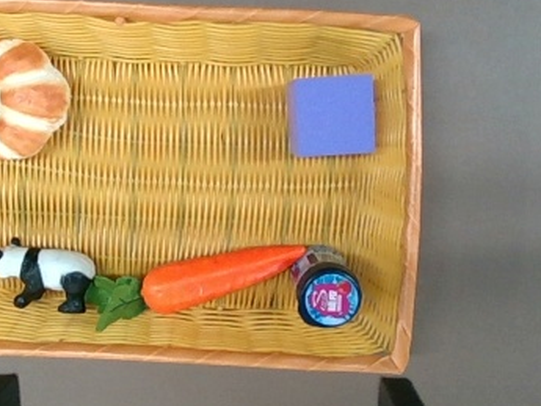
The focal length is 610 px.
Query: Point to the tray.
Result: <187, 162>
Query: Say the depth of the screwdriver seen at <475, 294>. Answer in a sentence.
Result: I'd need a view that shows the screwdriver, and this one doesn't.
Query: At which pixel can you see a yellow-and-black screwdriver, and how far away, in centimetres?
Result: I don't see the yellow-and-black screwdriver anywhere in the frame.
